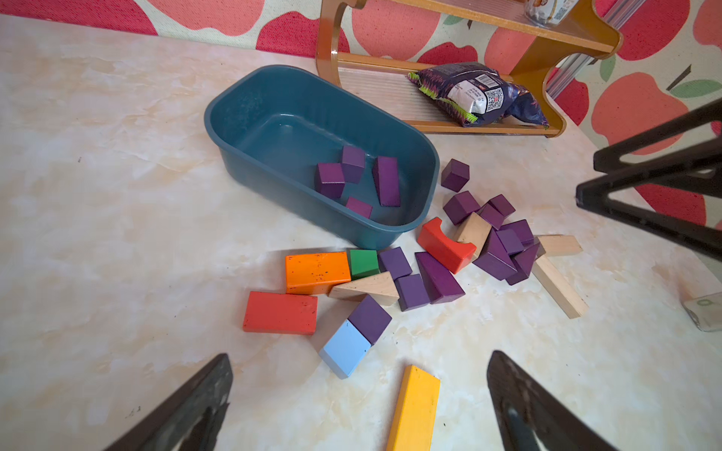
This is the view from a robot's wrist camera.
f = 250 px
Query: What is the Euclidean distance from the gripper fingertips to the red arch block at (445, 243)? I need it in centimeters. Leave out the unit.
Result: 21.2
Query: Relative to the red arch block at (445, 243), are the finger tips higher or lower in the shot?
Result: lower
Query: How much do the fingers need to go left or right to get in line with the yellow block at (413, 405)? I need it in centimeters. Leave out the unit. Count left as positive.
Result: -4.7
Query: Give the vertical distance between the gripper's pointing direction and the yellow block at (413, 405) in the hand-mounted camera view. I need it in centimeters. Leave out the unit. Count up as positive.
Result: -13.5
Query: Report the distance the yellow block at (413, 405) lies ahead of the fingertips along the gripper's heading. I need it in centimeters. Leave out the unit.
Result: 6.0
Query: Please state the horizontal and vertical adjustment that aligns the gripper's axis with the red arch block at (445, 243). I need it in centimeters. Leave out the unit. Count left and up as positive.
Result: (-9.9, -6.0)
